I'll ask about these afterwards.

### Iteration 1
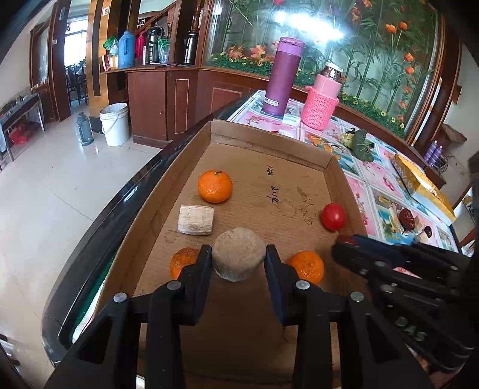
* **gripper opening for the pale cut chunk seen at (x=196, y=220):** 3.0 cm

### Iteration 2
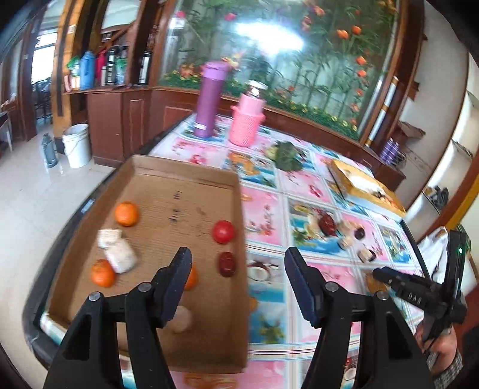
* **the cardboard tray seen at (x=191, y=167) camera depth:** 31.7 cm
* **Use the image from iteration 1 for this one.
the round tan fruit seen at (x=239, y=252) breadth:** 3.6 cm
